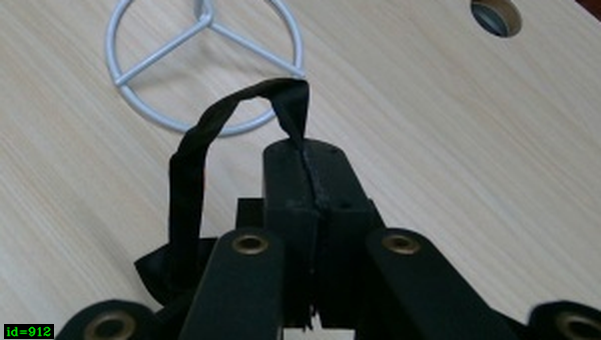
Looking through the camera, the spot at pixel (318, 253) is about 0.086m away.
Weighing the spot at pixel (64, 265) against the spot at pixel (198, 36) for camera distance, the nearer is the spot at pixel (64, 265).
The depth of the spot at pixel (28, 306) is 0.217m.
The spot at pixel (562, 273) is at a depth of 0.315m.
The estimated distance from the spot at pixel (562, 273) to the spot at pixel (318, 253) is 0.292m.
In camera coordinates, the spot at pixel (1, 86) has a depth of 0.248m.
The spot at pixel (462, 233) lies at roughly 0.304m from the camera.
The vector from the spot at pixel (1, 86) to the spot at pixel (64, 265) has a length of 0.119m.
